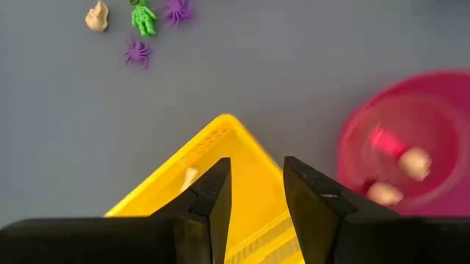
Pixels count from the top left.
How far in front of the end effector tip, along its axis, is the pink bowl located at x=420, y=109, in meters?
Looks like 0.081 m.
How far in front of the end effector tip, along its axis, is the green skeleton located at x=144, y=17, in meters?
Looks like 0.120 m.
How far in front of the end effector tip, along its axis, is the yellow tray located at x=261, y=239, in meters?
Looks like 0.064 m.
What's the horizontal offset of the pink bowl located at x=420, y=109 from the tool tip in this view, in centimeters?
13.2 cm to the right, more or less.
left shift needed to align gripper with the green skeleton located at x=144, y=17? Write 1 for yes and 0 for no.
1
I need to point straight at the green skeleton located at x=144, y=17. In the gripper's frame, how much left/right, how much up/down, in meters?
It's 0.085 m to the left and 0.074 m up.
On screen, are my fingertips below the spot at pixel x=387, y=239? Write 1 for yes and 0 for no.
0.
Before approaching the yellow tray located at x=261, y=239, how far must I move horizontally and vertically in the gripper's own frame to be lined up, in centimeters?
Aligning the claw with the yellow tray located at x=261, y=239 in the end effector's frame takes 1.3 cm to the right and 10.4 cm down.
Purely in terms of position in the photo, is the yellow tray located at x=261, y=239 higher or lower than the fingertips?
In the photo, the yellow tray located at x=261, y=239 appears lower than the fingertips.
